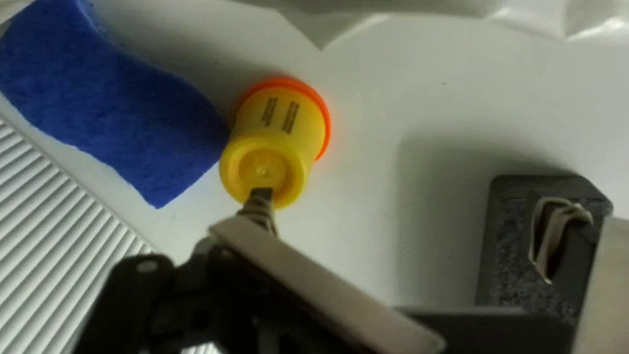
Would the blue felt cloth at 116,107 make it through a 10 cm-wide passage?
Yes
